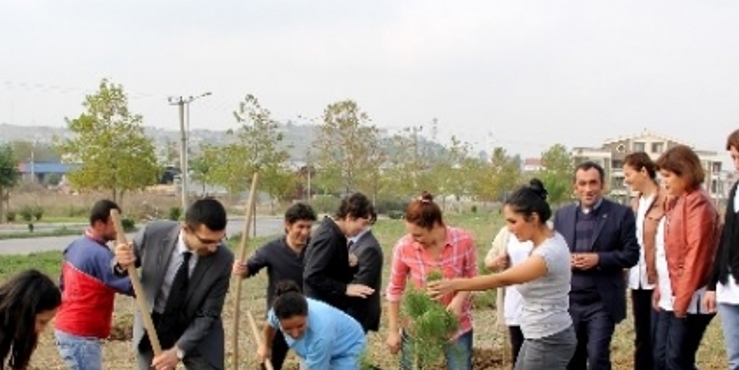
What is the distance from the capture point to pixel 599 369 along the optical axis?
235 inches

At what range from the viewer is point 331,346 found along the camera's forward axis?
5.49m

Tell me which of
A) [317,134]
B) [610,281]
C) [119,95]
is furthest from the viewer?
[317,134]

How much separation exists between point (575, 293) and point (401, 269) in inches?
46.0

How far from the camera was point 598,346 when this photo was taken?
236 inches

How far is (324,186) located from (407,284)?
37050 millimetres

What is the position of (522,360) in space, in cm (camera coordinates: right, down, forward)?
(82, 93, 515)

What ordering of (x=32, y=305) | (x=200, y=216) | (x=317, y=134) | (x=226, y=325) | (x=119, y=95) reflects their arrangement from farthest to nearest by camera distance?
(x=317, y=134) > (x=119, y=95) > (x=226, y=325) > (x=200, y=216) > (x=32, y=305)

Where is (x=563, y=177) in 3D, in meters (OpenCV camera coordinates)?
(9.65, -0.34, 48.47)

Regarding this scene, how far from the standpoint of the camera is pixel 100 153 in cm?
2760

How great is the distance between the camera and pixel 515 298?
6.36 m

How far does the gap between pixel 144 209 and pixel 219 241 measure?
37950mm

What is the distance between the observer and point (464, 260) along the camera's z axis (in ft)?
18.7

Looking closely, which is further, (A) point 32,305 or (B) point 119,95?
(B) point 119,95

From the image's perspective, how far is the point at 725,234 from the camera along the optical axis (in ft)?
18.0

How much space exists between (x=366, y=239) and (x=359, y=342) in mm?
1125

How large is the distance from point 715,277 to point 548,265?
1.27m

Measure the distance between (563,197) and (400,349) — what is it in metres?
36.1

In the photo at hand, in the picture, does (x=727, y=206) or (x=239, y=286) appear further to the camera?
(x=239, y=286)

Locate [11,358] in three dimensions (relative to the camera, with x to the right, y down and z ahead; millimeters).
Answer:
(-1517, 734, 4024)

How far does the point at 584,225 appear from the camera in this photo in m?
6.21

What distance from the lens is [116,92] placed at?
27.8 metres

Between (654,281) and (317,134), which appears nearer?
(654,281)
